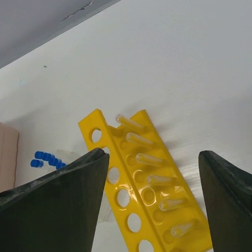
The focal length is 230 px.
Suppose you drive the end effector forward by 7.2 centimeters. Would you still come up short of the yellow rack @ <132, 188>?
No

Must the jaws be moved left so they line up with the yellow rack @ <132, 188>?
Yes

